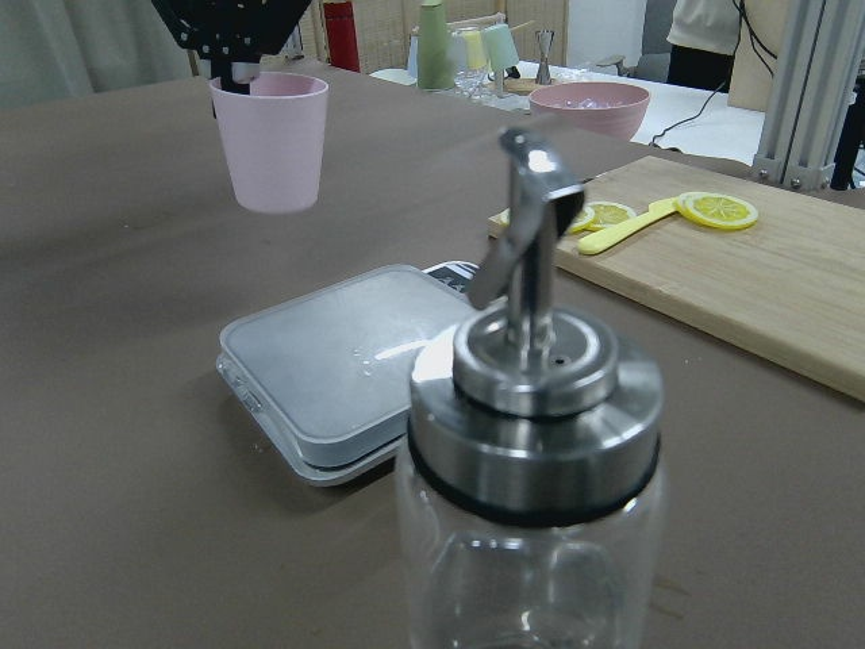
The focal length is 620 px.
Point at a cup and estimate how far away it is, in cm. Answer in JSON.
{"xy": [272, 127], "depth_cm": 42.8}
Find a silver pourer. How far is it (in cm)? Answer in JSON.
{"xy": [535, 406], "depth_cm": 11.5}
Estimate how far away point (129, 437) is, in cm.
36.7
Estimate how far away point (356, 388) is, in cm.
32.9
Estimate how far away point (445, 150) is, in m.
0.80
